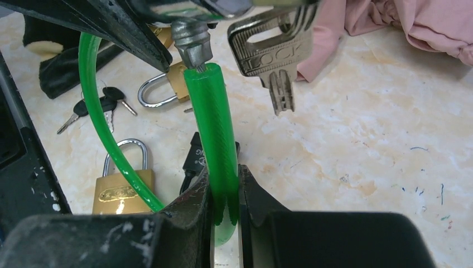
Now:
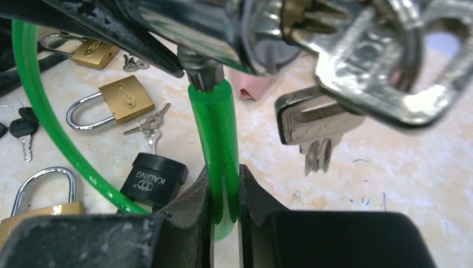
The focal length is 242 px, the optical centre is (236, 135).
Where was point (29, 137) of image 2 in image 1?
[110, 112]
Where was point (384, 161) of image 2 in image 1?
[447, 151]
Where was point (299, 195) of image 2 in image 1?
[347, 178]
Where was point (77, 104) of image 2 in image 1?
[146, 84]
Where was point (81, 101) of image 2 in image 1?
[149, 82]
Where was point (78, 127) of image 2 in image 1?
[147, 105]
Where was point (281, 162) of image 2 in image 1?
[331, 145]
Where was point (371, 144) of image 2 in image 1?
[434, 131]
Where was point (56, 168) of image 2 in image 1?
[132, 140]
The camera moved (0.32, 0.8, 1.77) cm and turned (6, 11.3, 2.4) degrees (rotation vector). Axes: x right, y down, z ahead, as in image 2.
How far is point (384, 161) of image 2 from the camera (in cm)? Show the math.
In image 1: (447, 151)
Lens distortion: small
Without the rotation = (447, 151) rotated by (-6, -11.3, -2.4) degrees = (377, 166)
Parallax in x = 377 - 384 = -7 px, too small to triangulate
Depth ≈ 30.4 cm
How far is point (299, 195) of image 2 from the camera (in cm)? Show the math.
In image 1: (347, 178)
Lens distortion: small
Without the rotation = (347, 178) rotated by (-6, -11.3, -2.4) degrees = (297, 197)
Parallax in x = 297 - 299 = -2 px, too small to triangulate
Depth ≈ 26.9 cm
